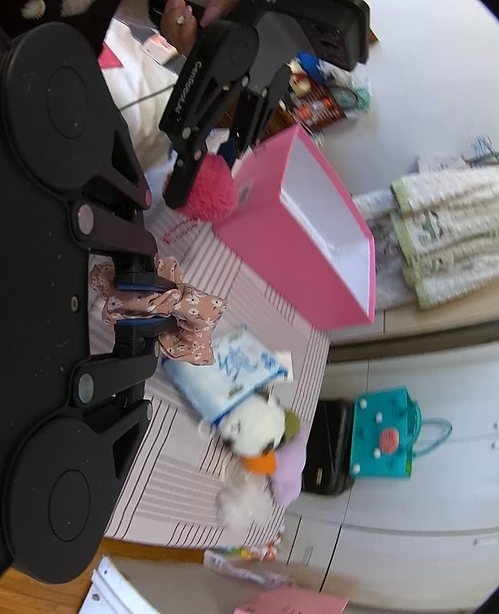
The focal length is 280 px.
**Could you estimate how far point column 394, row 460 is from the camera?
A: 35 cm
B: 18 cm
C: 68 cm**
C

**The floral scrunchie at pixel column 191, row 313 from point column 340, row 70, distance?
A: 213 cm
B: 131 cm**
B

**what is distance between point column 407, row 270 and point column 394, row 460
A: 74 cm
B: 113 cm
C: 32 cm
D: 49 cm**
A

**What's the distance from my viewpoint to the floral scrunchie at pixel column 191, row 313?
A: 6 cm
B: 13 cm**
B

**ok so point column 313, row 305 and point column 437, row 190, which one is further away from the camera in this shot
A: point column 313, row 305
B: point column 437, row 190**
B

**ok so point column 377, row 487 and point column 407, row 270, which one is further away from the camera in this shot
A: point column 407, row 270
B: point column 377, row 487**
A

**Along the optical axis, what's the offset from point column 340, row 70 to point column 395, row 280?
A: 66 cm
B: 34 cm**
B

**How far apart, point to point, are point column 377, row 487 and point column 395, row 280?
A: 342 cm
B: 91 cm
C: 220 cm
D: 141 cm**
B

